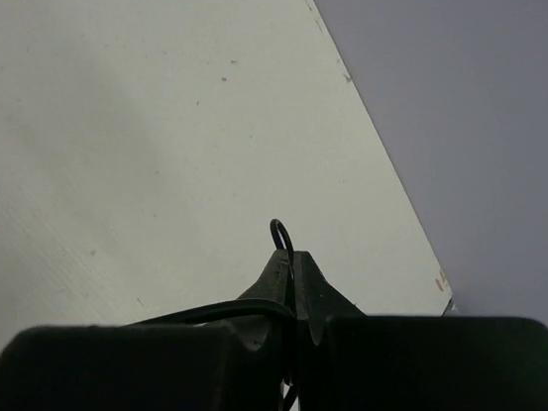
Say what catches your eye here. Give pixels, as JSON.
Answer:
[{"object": "thin dark cable", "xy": [280, 232]}]

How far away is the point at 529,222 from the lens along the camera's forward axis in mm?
541

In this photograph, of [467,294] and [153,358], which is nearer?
[153,358]

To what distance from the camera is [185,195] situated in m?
0.41

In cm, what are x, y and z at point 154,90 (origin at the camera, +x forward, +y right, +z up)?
(39.4, -12.0, 11.6)

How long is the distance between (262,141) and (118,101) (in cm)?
16.8

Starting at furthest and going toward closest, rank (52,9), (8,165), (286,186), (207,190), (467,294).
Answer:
(467,294), (286,186), (207,190), (52,9), (8,165)

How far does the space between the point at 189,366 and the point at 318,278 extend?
8.0cm

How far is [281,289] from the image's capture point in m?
0.10

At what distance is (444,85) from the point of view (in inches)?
19.87

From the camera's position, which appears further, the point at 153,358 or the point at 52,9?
the point at 52,9

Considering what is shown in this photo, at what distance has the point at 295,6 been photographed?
0.52m

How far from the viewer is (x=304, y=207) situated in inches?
20.00

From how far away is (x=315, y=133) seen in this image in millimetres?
530

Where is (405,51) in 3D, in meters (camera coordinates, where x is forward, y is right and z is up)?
(0.510, 0.178, 0.207)

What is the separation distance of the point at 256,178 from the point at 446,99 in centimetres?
28.3

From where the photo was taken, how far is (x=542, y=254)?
55.9 cm

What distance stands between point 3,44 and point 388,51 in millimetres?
437
